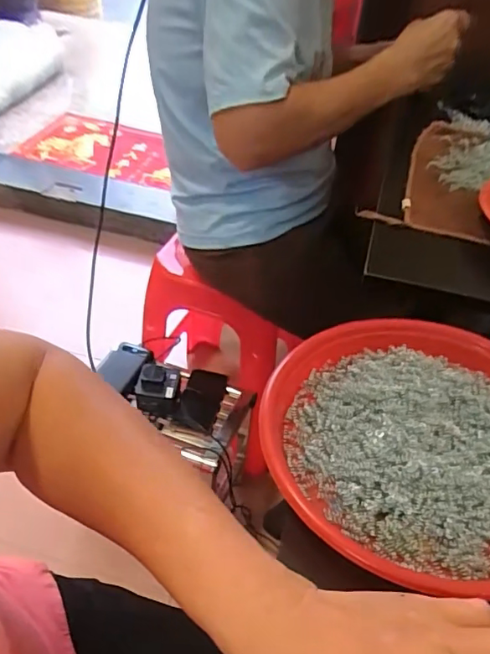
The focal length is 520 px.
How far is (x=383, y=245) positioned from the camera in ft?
2.173

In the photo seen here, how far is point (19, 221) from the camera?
206.5 centimetres

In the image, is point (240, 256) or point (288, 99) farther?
point (240, 256)

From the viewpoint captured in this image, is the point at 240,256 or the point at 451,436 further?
the point at 240,256

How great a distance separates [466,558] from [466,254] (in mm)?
417

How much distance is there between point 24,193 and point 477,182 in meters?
1.706

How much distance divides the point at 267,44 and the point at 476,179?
301 millimetres

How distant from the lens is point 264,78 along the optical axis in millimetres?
700

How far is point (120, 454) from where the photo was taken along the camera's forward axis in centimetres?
30.1

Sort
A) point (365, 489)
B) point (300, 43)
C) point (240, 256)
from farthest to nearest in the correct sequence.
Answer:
point (240, 256) > point (300, 43) > point (365, 489)

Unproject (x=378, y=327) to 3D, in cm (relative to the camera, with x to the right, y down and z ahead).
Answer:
(11.1, 0.9, 45.1)

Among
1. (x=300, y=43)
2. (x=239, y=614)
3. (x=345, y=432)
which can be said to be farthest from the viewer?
(x=300, y=43)

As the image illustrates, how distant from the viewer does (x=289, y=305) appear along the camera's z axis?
97.7cm

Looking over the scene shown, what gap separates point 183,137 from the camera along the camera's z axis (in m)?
0.883

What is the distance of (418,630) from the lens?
0.718 ft

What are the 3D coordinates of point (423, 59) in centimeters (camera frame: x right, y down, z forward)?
(23.6, -32.7, 81.6)

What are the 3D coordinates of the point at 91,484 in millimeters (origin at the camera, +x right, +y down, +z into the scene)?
(-93, 97, 300)

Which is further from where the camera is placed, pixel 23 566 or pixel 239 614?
pixel 23 566

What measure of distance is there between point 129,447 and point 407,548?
0.611 feet

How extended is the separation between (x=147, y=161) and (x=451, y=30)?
71.23 inches

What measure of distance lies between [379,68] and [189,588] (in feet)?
2.381

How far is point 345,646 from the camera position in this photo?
212 millimetres

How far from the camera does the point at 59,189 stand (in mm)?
2096
